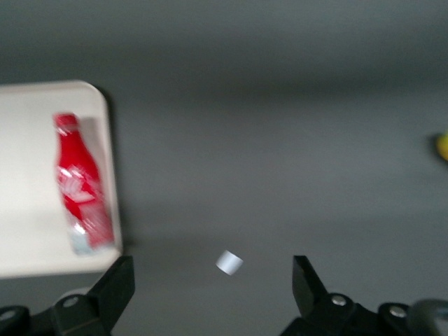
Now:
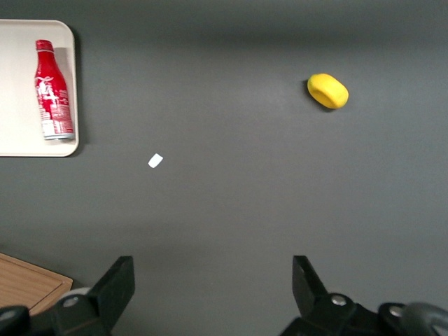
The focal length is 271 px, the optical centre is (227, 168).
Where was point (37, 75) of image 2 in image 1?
[58, 163]
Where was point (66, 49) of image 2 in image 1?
[95, 119]
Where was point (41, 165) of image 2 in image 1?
[69, 282]
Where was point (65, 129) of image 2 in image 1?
[102, 237]
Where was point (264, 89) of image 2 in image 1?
[376, 152]
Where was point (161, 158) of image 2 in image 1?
[240, 261]
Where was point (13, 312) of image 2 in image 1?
on the gripper
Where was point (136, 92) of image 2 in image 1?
[197, 171]
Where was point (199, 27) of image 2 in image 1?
[280, 73]
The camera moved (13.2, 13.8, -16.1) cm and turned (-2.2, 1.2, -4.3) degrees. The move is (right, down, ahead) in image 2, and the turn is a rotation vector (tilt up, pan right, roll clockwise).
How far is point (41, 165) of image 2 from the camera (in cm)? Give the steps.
Same point in image 1: (69, 282)
Lens distortion: small
Without the rotation = (69, 282) rotated by (2.2, -1.2, 4.3) degrees = (56, 259)
Shift in y = 259 - 165 = 94 px
Pixels from centre = 259 - 168 = 91 px
Depth = (focal length * move down - pixels from centre * move ahead) / shift = (271 * 13.8 - 91 * (-16.1)) / 94 = (3739.8 - (-1465.1)) / 94 = 5204.9 / 94 = 55.4 cm
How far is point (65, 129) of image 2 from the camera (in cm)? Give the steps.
Same point in image 1: (102, 237)
Lens distortion: small
Without the rotation = (102, 237) rotated by (2.2, -1.2, 4.3) degrees = (92, 217)
Shift in y = 217 - 129 = 88 px
Pixels from centre = 217 - 168 = 49 px
Depth = (focal length * move down - pixels from centre * move ahead) / shift = (271 * 13.8 - 49 * (-16.1)) / 88 = (3739.8 - (-788.9)) / 88 = 4528.7 / 88 = 51.5 cm
